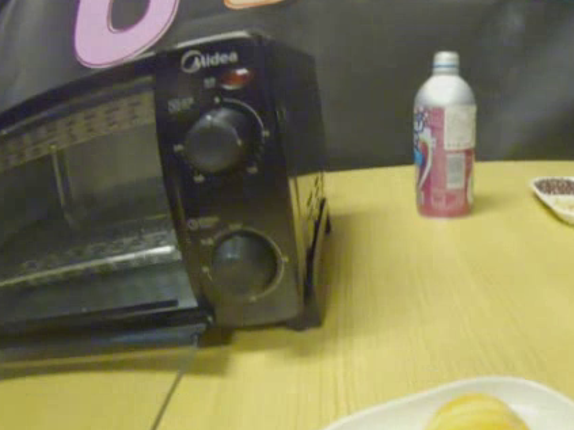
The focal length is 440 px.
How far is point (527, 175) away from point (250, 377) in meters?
0.544

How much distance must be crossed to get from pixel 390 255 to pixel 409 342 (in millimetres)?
146

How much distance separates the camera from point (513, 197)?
0.503 m

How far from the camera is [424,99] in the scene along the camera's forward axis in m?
0.434

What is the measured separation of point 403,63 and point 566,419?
635 mm

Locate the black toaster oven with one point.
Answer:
(124, 194)

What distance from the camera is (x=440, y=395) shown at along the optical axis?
184 mm

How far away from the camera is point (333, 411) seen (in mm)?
207

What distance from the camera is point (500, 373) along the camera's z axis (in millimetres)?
203

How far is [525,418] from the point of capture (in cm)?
15.7

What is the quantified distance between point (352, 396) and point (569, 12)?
0.727m

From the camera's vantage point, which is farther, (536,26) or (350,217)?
(536,26)

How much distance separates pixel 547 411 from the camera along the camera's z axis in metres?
0.154

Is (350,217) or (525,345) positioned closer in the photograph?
(525,345)

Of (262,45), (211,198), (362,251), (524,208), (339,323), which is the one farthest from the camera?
(524,208)

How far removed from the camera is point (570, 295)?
10.38 inches

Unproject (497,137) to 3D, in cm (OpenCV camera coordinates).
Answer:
(33.5, -16.0, 68.2)

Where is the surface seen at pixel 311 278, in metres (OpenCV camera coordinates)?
(0.016, 0.047, 0.288)
